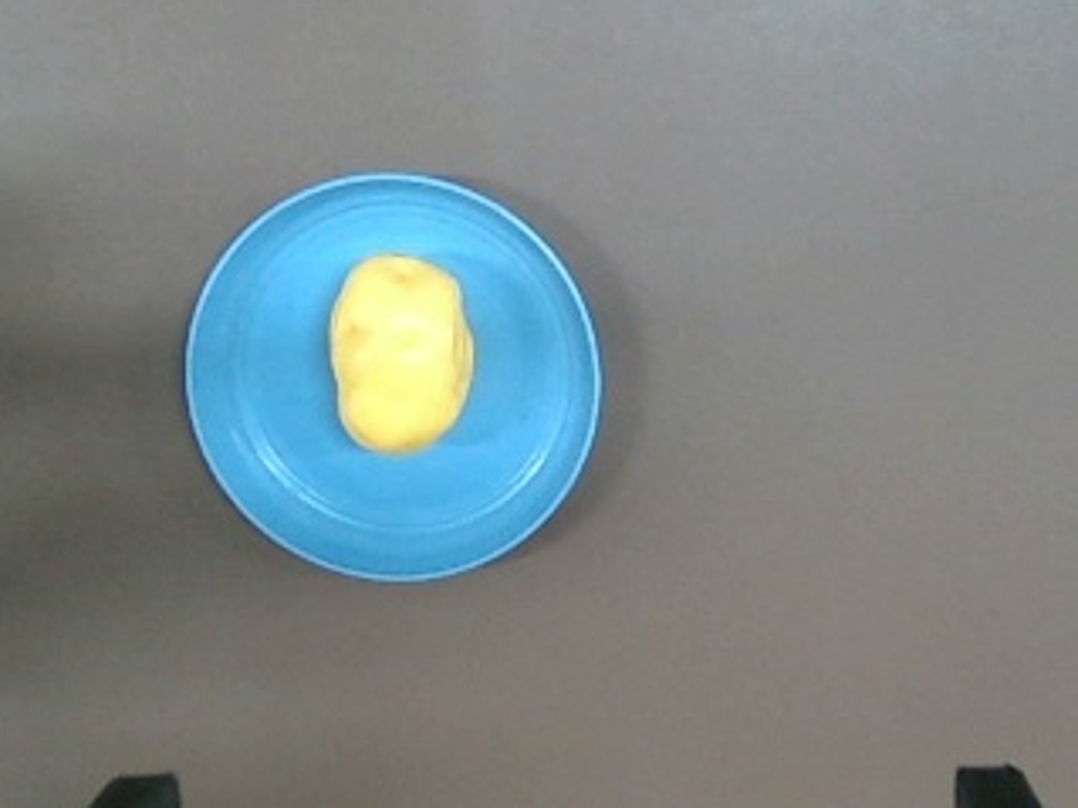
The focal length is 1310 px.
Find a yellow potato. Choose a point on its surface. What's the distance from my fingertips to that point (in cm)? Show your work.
Where the fingertips would meet: at (571, 792), depth ≈ 16.4 cm
Yellow potato: at (403, 353), depth ≈ 58.6 cm
Forward = object depth − fingertip depth = 58.6 − 16.4 = 42.2 cm
Right of the fingertips ≈ -10.3 cm
Down from the fingertips ≈ -4.3 cm
Total distance = √(forward² + right² + down²) = √(42.2² + (-10.3)² + (-4.3)²) = 43.7 cm
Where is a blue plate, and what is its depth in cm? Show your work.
Location: (427, 515)
Edges: (246, 229), (540, 523)
Apparent size = √((540 − 246)² + (523 − 229)²) = 416 px
Real size ≈ 19.9 cm
Distance = focal length × real size / apparent size = 1310 × 19.9 / 416 = 62.7 cm
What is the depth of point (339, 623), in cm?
67.1
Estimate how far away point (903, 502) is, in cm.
65.8
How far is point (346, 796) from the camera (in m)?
0.686
